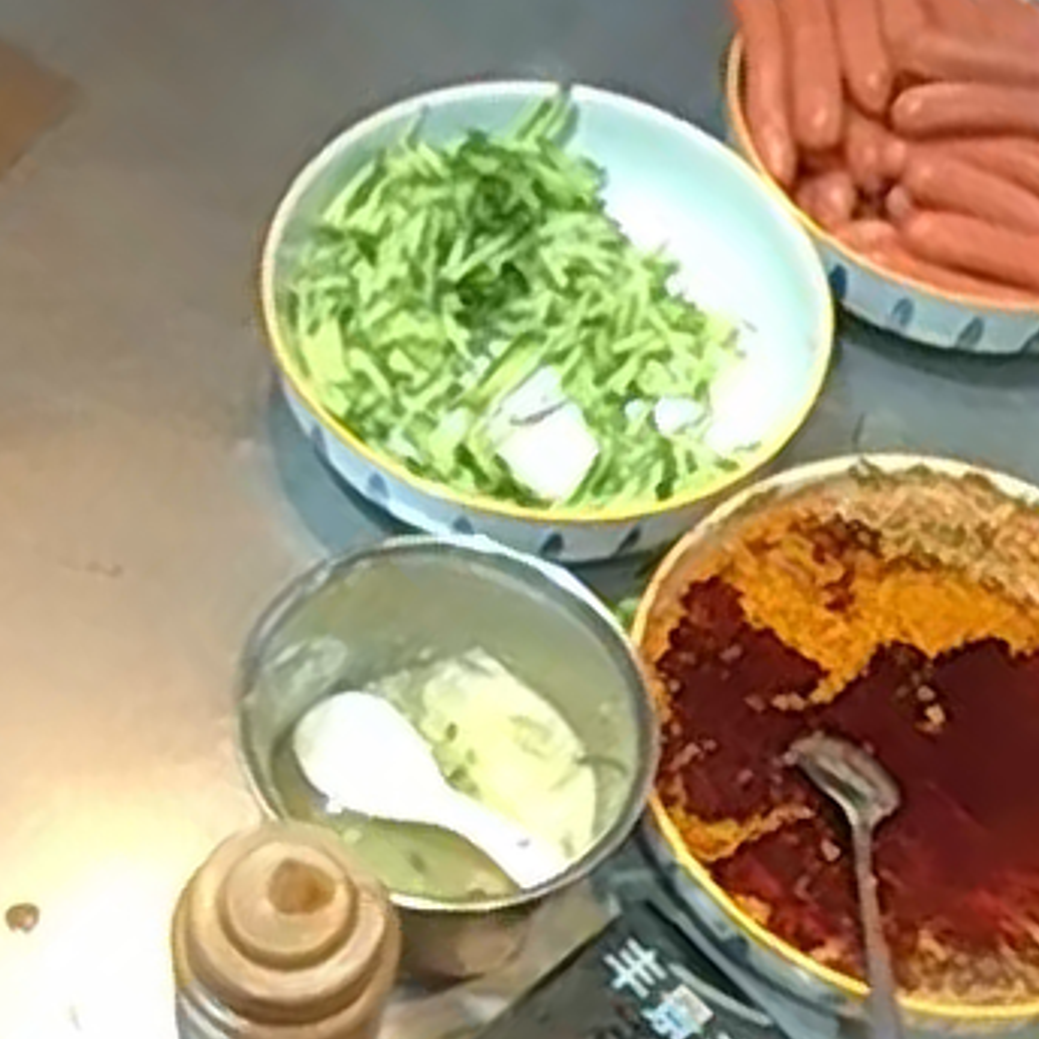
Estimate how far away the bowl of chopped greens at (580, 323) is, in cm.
78.9
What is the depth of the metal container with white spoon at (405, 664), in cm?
67.3
